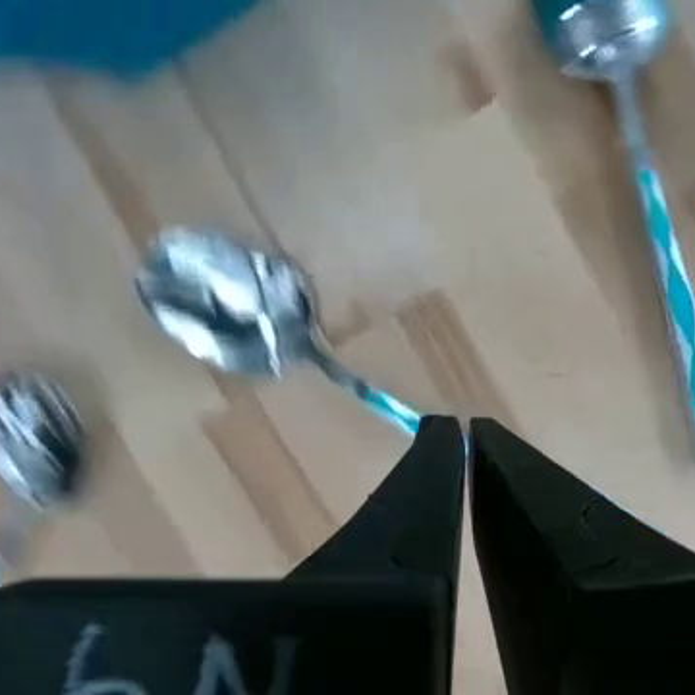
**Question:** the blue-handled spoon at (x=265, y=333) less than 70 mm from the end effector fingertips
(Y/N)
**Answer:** N

